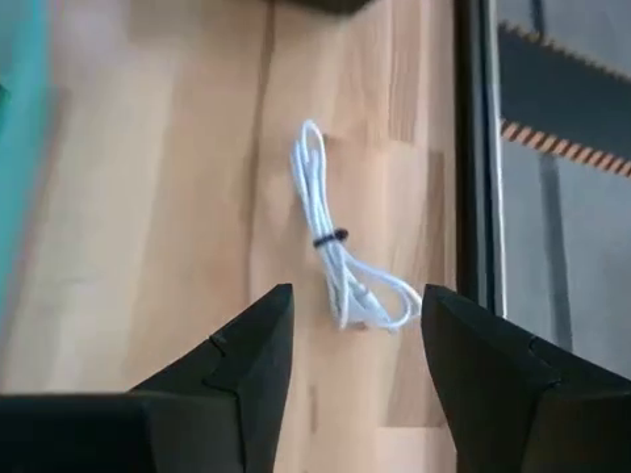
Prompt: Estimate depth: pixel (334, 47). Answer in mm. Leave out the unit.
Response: 275

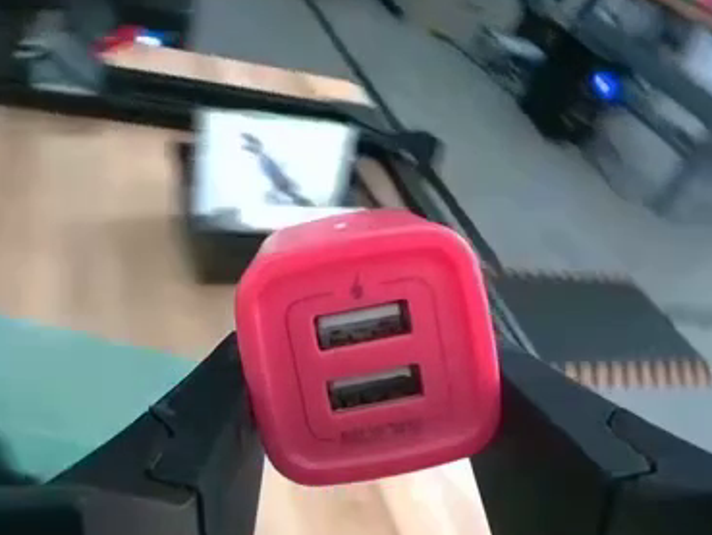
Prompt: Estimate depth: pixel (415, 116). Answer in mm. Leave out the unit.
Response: 2964

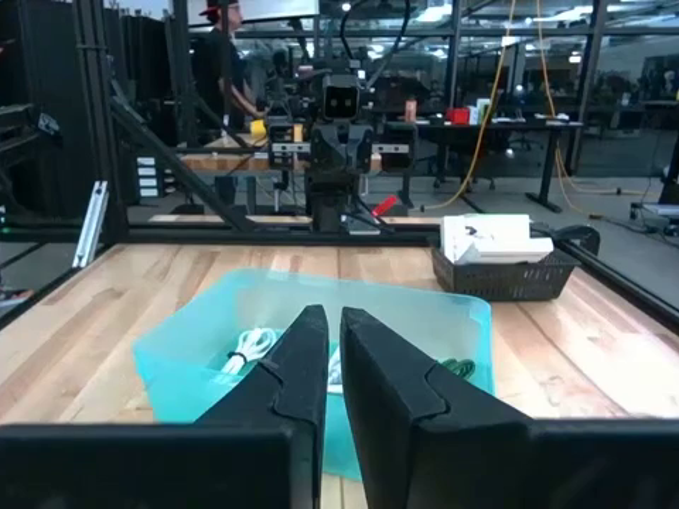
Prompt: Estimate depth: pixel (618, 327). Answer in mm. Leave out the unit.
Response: 527

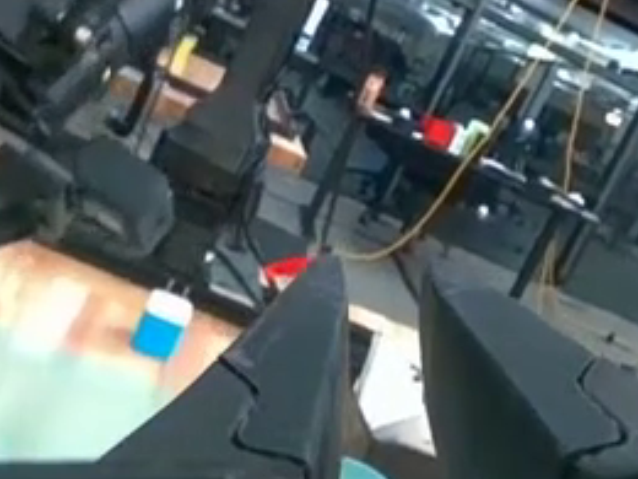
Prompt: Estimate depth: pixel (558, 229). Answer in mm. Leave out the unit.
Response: 4587

